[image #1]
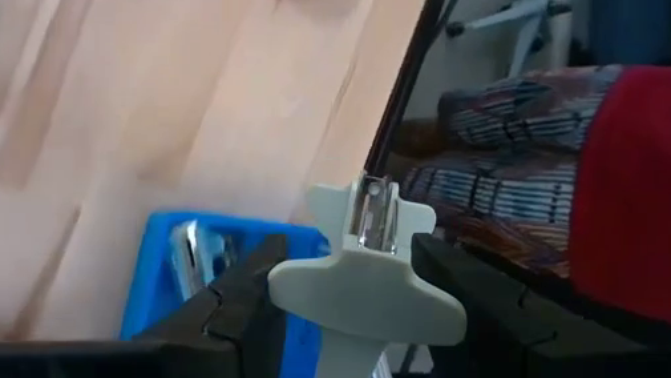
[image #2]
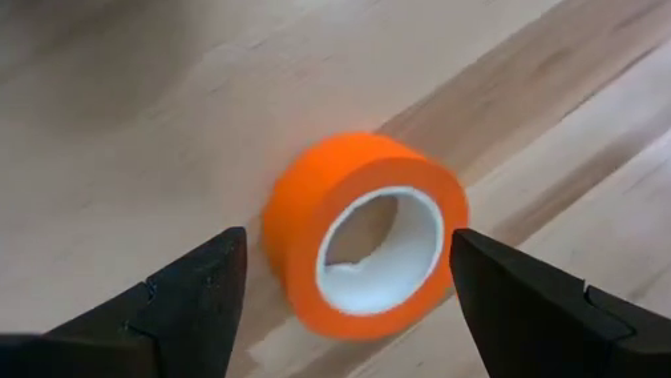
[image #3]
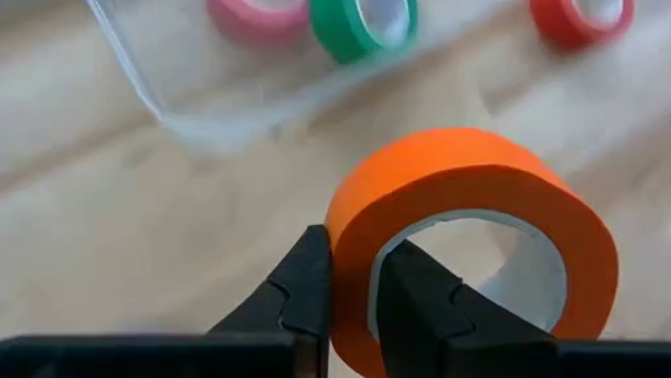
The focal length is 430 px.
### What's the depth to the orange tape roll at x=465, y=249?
Approximately 259 mm

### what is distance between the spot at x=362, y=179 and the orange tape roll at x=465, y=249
Approximately 183 mm

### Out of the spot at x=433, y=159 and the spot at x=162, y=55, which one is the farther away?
The spot at x=162, y=55

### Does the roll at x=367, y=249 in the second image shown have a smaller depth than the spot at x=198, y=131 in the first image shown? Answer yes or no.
Yes

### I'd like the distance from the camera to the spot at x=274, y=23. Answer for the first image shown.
Approximately 275 mm

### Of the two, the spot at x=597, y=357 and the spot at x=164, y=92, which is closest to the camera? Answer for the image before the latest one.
The spot at x=597, y=357

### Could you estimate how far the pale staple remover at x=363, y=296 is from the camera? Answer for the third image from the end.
Approximately 84 mm

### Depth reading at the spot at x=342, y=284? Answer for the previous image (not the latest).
Approximately 141 mm

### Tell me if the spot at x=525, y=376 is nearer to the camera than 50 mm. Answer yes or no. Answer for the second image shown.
No

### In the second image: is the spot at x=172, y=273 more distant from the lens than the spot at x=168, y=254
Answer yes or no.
No

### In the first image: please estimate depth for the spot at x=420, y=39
Approximately 358 mm

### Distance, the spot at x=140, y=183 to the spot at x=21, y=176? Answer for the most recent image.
Approximately 55 mm

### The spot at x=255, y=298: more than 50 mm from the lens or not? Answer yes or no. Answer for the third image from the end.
Yes

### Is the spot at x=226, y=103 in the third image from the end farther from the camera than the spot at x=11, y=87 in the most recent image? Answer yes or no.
Yes

